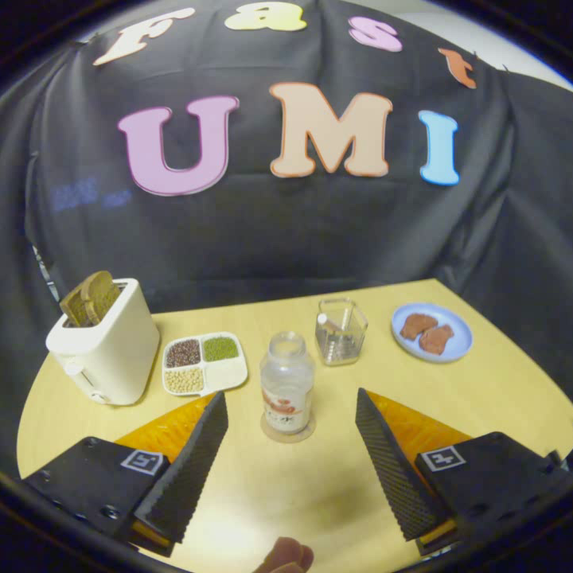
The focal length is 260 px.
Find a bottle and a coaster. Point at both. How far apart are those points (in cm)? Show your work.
Bottle: at (286, 393), depth: about 26.2 cm
Coaster: at (286, 437), depth: about 32.6 cm
Offset in the image plane: about 11.4 cm
Depth offset = 32.6 - 26.2 = 6.4 cm
Distance = sqrt(offset in the image plane^2 + depth offset^2) = sqrt(11.4^2 + 6.4^2) = 13.1 cm
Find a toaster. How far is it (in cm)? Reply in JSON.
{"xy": [103, 341], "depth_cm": 27.7}
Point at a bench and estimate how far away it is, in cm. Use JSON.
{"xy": [499, 390], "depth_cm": 37.5}
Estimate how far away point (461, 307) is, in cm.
63.9
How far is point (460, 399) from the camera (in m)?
0.374
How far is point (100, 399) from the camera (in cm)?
29.5
